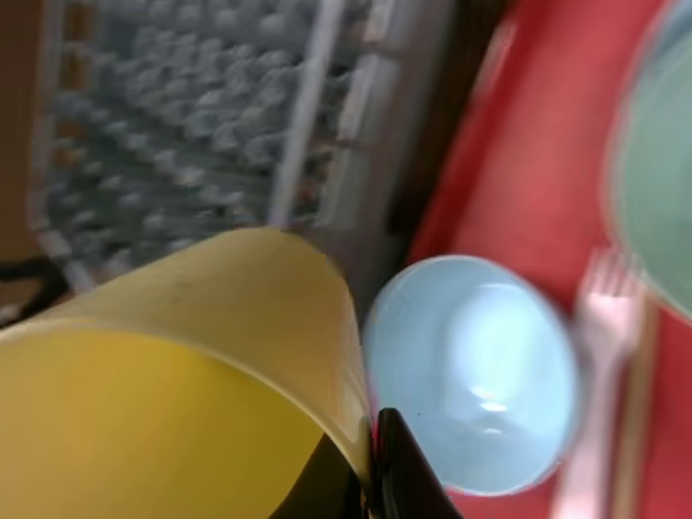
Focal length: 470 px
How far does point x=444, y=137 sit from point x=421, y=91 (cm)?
approx. 3.0 centimeters

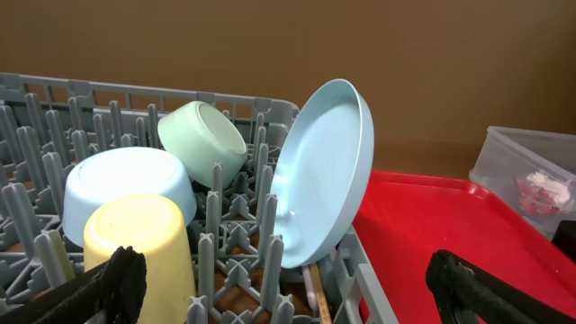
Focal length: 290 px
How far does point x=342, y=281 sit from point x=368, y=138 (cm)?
approx. 11.1 centimeters

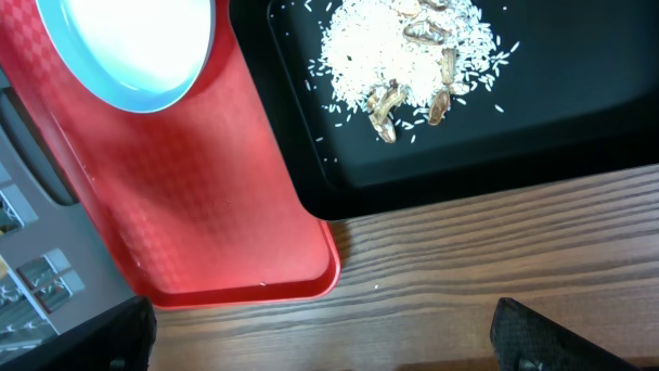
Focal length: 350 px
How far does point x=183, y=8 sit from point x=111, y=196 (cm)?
approx. 24.3 centimeters

